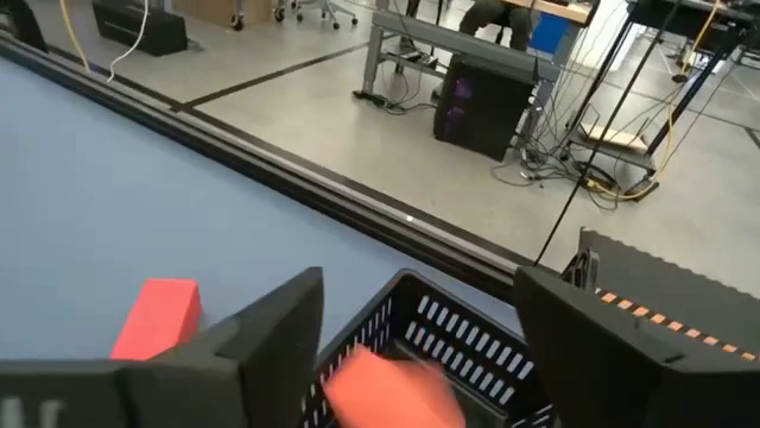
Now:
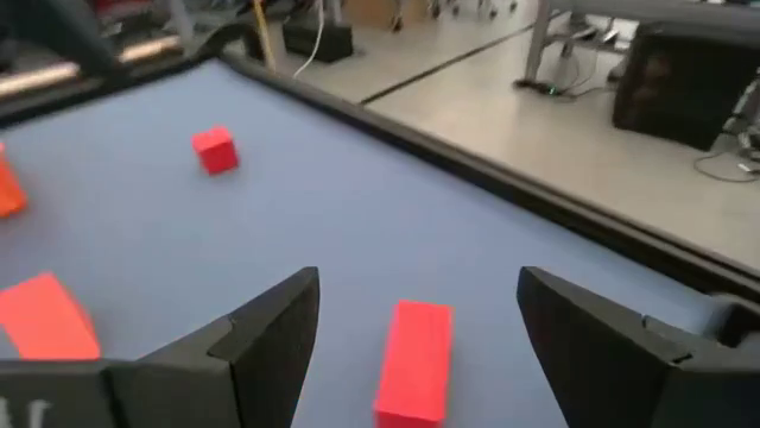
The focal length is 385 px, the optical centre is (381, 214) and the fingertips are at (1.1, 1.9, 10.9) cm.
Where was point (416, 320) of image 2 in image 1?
[161, 292]
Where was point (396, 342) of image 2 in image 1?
[136, 312]
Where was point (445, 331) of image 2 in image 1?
[187, 298]
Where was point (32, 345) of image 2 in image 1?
out of view
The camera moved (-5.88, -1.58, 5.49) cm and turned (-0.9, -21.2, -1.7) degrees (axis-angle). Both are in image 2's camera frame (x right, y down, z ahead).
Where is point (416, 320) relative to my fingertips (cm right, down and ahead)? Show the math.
Match in image 1: (161, 292)
Lens distortion: small
Without the rotation = (161, 292) rotated by (0.9, 21.2, 1.7) degrees = (322, 273)
Disparity in x = 322 - 416 = -94 px
Pixels from centre = 322 - 381 = -59 px
Depth = (focal length * move right - pixels from centre * move ahead) / disparity = (385 * (-5.88) - (-59) * 5.49) / (-94) = (-2263.8 - (-323.91)) / (-94) = -1939.89 / (-94) = 20.6 cm
Right of the camera = (x - centre x) * depth / focal length = (416 - 381) * 20.6 / 385 = 1.9 cm
Down from the camera = (y - centre y) * depth / focal length = (320 - 214) * 20.6 / 385 = 5.7 cm
From the fingertips = (right, down, depth) - fingertips = (1.9, 5.7, 20.6) - (1.1, 1.9, 10.9) = (0.8, 3.8, 9.7) cm
Between the fingers? no
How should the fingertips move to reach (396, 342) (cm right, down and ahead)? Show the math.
Match in image 1: (136, 312)
Lens distortion: small
Without the rotation = (136, 312) rotated by (0.9, 21.2, 1.7) degrees = (303, 288)
Disparity in x = 303 - 396 = -93 px
Pixels from centre = 303 - 381 = -78 px
Depth = (focal length * move right - pixels from centre * move ahead) / disparity = (385 * (-5.88) - (-78) * 5.49) / (-93) = (-2263.8 - (-428.22)) / (-93) = -1835.58 / (-93) = 19.7 cm
Right of the camera = (x - centre x) * depth / focal length = (396 - 381) * 19.7 / 385 = 0.8 cm
Down from the camera = (y - centre y) * depth / focal length = (342 - 214) * 19.7 / 385 = 6.5 cm
From the fingertips = (right, down, depth) - fingertips = (0.8, 6.5, 19.7) - (1.1, 1.9, 10.9) = (-0.3, 4.6, 8.8) cm
Between the fingers? no
